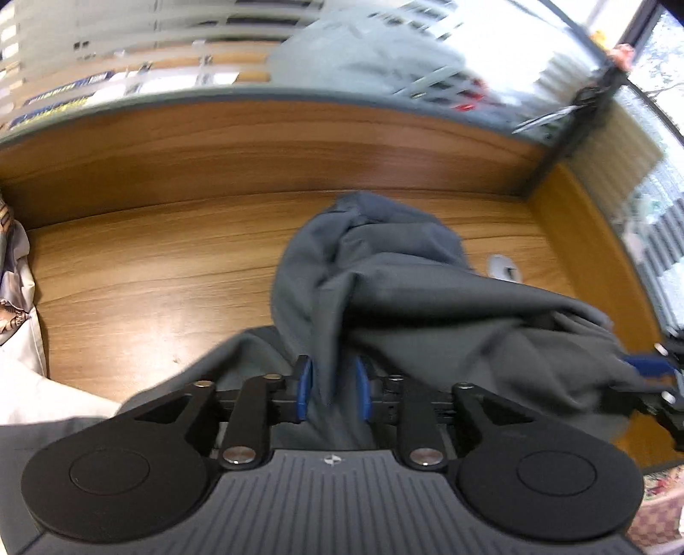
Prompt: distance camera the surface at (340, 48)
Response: Somewhere near 28.7 cm.

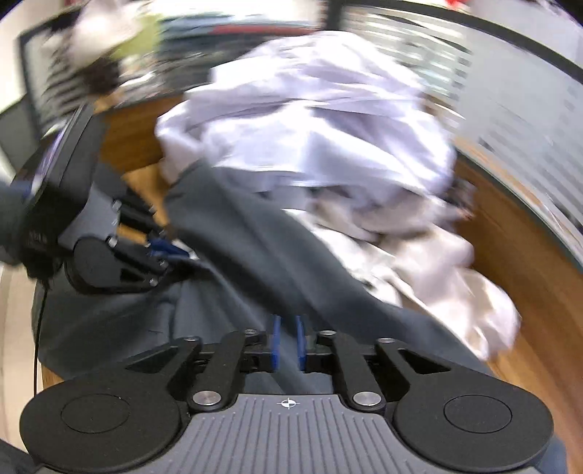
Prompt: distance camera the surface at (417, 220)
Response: Somewhere near 28.6 cm.

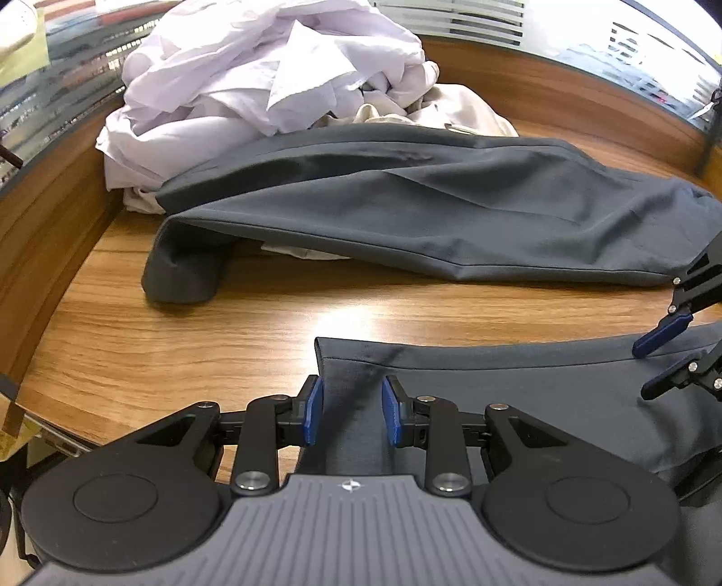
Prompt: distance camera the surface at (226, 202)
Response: Somewhere near 24.7 cm.

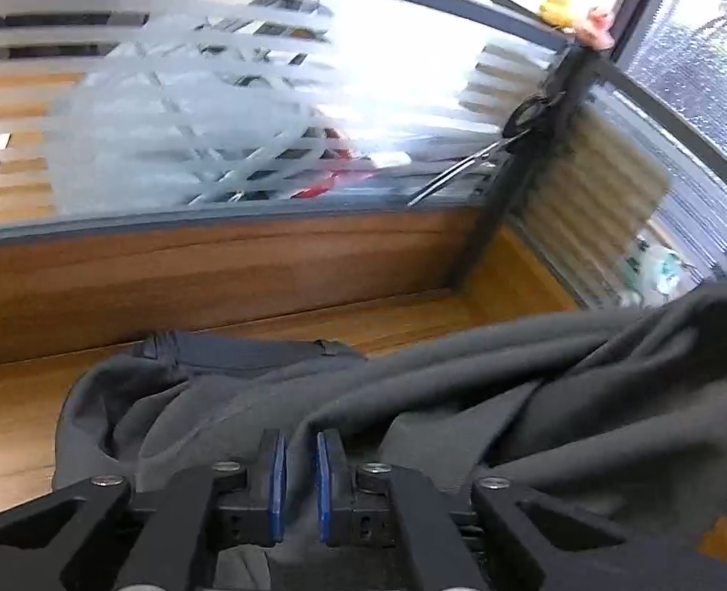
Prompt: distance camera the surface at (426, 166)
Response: Somewhere near 52.3 cm.

